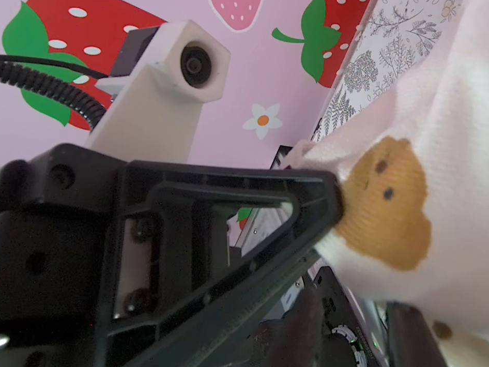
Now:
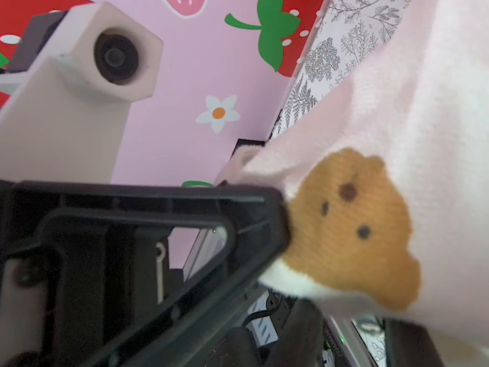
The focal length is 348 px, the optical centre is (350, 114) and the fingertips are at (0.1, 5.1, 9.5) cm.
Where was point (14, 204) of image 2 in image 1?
[128, 178]
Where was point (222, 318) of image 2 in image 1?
[285, 275]
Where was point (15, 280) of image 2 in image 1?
[131, 235]
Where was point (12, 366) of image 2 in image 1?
[132, 298]
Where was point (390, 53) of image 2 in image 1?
[427, 65]
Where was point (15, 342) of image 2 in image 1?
[133, 282]
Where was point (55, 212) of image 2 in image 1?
[160, 184]
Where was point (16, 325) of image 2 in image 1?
[133, 269]
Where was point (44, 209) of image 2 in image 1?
[151, 182]
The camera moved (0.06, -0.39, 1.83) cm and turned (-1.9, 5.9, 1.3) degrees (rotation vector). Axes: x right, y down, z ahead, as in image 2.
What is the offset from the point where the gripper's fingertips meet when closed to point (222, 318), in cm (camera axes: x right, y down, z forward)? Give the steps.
Same point in image 1: (285, 275)
Lens distortion: small
Without the rotation = (285, 275) rotated by (1.9, -5.9, -1.3) degrees = (252, 267)
Parallax in y = 267 - 318 = -51 px
Pixels from centre = 267 - 114 = 153 px
Depth = (focal length * move down - pixels from centre * move ahead) / parallax = (348 * (-0.39) - 153 * 1.83) / (-51) = (-135.72 - 279.99) / (-51) = -415.71 / (-51) = 8.2 cm
Right of the camera: about -3.0 cm
Down from the camera: about 4.5 cm
From the fingertips = (right, down, depth) - fingertips = (-3.0, 4.5, 8.2) - (0.1, 5.1, 9.5) = (-3.1, -0.6, -1.3) cm
Between the fingers? maybe
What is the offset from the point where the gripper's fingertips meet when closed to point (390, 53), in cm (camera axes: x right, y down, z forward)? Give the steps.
Same point in image 1: (427, 65)
Lens distortion: small
Without the rotation = (427, 65) rotated by (1.9, -5.9, -1.3) degrees = (389, 53)
Parallax in x = 389 - 390 = -1 px, too small to triangulate
Depth by eye: about 8.3 cm
Right of the camera: about 0.9 cm
Down from the camera: about -1.3 cm
From the fingertips = (right, down, depth) - fingertips = (0.9, -1.3, 8.3) - (0.1, 5.1, 9.5) = (0.8, -6.4, -1.2) cm
Between the fingers? no
